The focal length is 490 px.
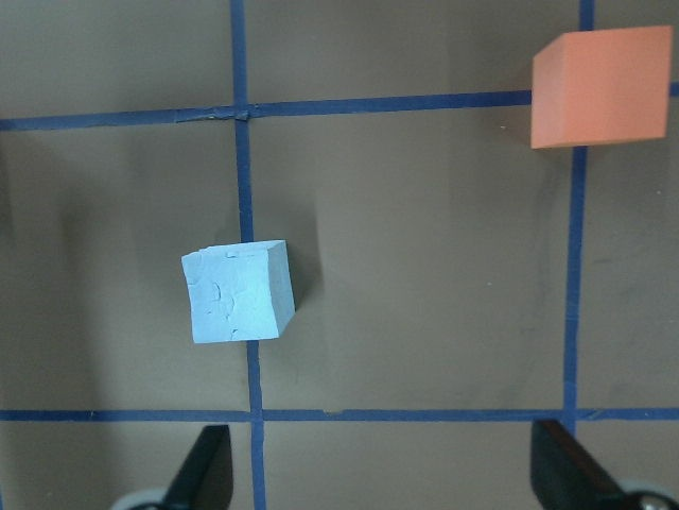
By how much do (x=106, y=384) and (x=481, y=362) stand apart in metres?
0.302

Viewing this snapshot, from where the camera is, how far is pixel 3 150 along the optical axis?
38.0 centimetres

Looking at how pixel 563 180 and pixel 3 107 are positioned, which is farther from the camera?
pixel 3 107

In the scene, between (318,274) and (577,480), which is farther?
(318,274)

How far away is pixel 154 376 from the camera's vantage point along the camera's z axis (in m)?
0.400

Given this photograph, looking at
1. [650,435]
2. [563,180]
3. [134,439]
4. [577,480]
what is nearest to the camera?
[577,480]

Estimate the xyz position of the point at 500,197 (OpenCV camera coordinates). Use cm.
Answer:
(11.4, -4.2, 35.5)

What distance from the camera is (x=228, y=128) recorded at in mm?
364

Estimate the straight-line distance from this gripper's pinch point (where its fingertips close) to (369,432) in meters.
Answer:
0.247

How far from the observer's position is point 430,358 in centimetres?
37.9

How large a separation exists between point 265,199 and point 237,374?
142mm

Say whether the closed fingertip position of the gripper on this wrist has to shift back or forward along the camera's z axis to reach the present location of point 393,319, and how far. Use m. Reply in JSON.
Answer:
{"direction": "forward", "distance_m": 0.216}

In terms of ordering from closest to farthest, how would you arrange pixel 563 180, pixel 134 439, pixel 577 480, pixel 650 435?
pixel 577 480, pixel 563 180, pixel 650 435, pixel 134 439

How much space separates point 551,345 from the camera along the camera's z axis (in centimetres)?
37.0

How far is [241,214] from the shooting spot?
0.373 metres

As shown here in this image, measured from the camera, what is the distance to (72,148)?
37.6 cm

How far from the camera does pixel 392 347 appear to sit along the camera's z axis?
38.0 cm

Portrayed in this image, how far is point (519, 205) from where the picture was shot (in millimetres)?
355

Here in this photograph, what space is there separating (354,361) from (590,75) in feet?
0.819

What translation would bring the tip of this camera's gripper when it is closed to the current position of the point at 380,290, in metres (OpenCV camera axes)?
(0.017, -0.031, 0.214)

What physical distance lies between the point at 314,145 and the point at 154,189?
127mm

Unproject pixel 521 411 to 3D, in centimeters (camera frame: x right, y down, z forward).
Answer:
(13.8, 12.0, 38.0)

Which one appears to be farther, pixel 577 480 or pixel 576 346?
pixel 576 346

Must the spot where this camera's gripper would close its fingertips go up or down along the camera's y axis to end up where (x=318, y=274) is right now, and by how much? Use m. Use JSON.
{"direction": "up", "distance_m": 0.043}

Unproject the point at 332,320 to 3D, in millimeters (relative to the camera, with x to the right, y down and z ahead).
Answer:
(-7, 50, 381)

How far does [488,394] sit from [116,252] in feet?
1.015

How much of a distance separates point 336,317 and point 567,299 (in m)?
0.171
